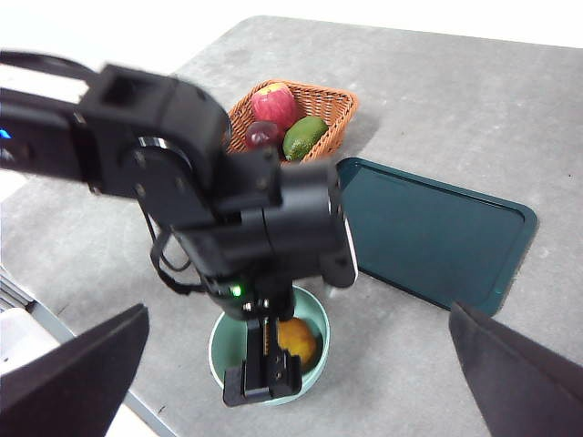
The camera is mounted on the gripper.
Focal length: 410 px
Question: Give the depth of the bowl located at (228, 343) relative to the camera. In m, please. Digits only.
Answer: 0.415

Question: Is the red apple located at (271, 102)'s width bigger than 0.05 meters? Yes or no?
Answer: Yes.

